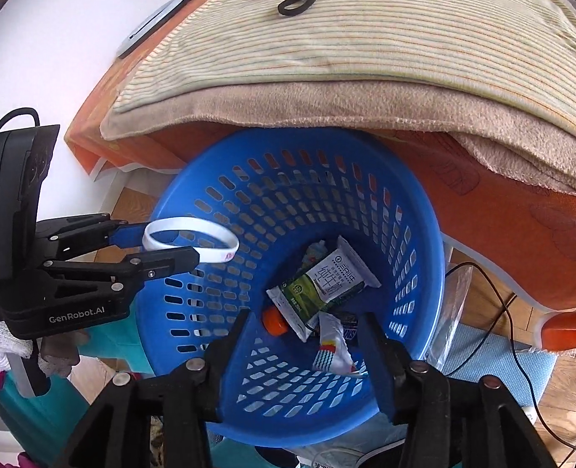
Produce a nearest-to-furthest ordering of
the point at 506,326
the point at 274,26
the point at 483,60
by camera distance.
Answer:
1. the point at 483,60
2. the point at 274,26
3. the point at 506,326

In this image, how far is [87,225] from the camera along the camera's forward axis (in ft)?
0.53

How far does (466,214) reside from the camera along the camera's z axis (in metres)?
0.18

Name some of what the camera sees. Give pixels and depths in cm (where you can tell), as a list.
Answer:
- orange cap (275,322): 37.4 cm
- black ring (297,4)
- striped wrapper (330,353)
- striped cloth (386,40): 11.8 cm

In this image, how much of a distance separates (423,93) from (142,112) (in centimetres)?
24.6

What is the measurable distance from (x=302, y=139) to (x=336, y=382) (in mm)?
230

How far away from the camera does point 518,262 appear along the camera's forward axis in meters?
0.17

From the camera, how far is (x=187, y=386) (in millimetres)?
65

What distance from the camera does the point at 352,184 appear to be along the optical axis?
0.24 metres

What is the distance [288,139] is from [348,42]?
10.2 cm

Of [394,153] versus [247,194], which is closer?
[394,153]

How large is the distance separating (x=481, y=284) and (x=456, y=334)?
8.7 cm

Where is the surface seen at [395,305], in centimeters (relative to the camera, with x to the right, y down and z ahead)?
(13.0, 8.6, 28.4)

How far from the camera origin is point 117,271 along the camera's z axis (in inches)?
4.79

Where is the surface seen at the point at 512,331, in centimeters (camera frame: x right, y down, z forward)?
(35.5, 15.0, 27.1)

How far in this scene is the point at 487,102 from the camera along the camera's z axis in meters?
0.09

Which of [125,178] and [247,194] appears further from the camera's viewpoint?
[125,178]

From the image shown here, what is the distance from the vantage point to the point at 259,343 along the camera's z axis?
331mm
